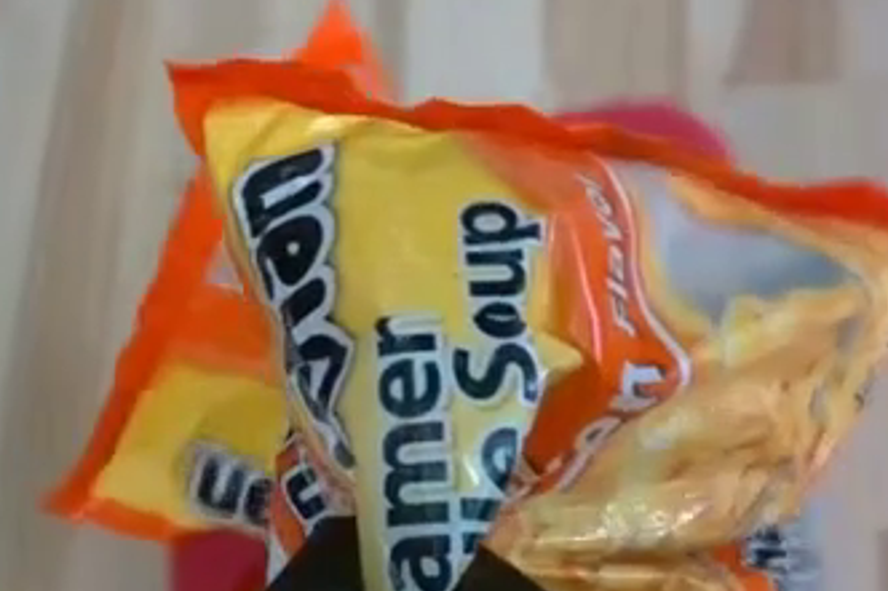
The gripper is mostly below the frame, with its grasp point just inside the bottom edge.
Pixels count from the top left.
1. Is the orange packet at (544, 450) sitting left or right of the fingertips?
right
